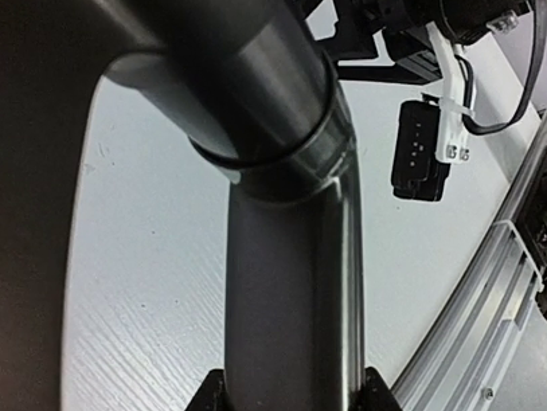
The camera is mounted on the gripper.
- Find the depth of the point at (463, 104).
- The distance from the camera to the point at (463, 104) is 225 millimeters.
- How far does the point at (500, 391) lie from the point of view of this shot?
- In camera coordinates, the point at (500, 391) has a depth of 368 millimeters.
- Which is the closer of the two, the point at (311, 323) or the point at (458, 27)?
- Between the point at (458, 27) and the point at (311, 323), the nearer to the camera turns out to be the point at (311, 323).
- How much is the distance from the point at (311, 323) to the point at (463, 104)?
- A string stretched from the point at (311, 323) to the point at (463, 104) would measure 190 millimeters.
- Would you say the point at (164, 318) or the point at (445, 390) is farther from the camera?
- Out of the point at (164, 318) and the point at (445, 390), the one further from the camera is the point at (445, 390).
